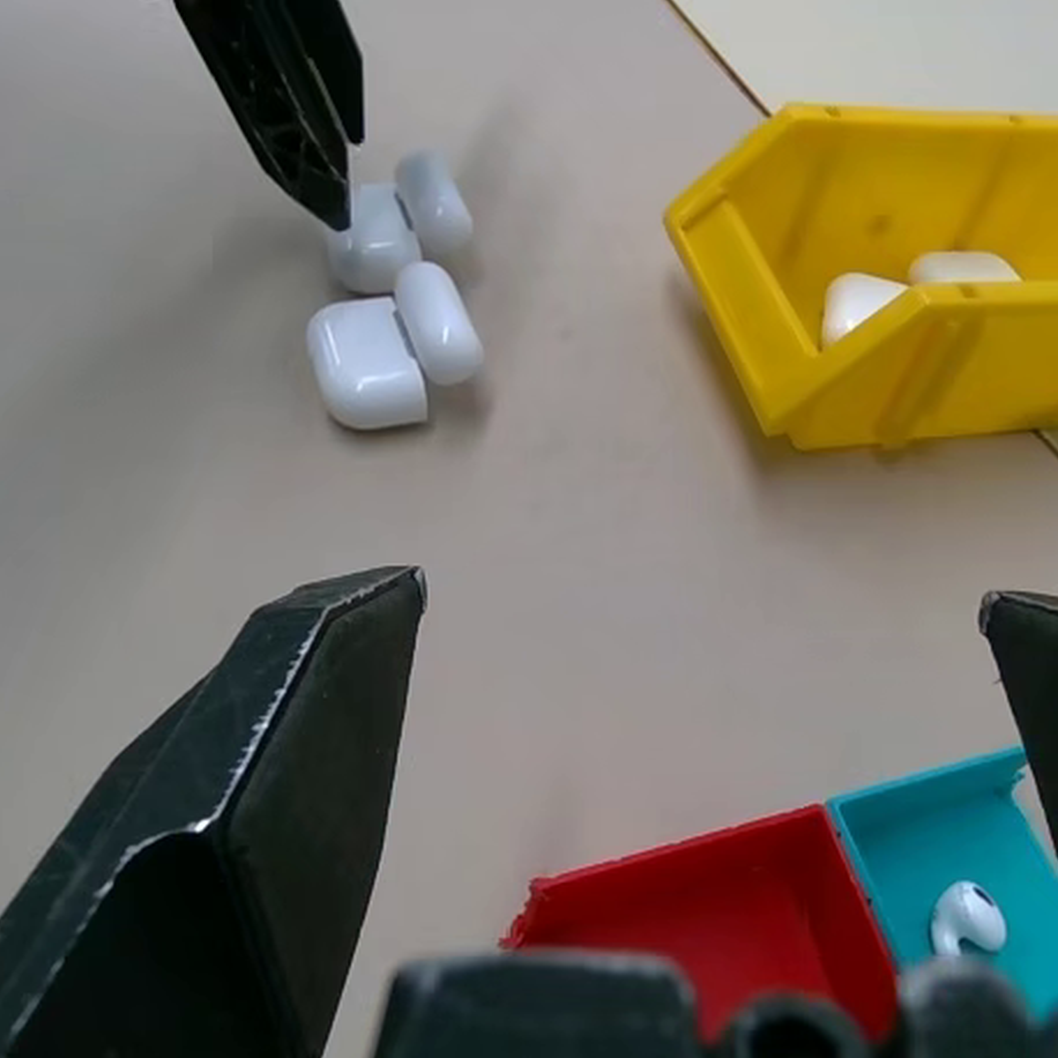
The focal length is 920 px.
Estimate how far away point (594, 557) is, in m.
0.277
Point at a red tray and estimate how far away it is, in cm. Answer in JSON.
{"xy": [756, 906], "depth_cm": 21.4}
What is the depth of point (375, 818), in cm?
8.2
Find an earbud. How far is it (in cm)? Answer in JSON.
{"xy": [966, 918], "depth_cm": 21.2}
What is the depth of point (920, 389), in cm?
30.7
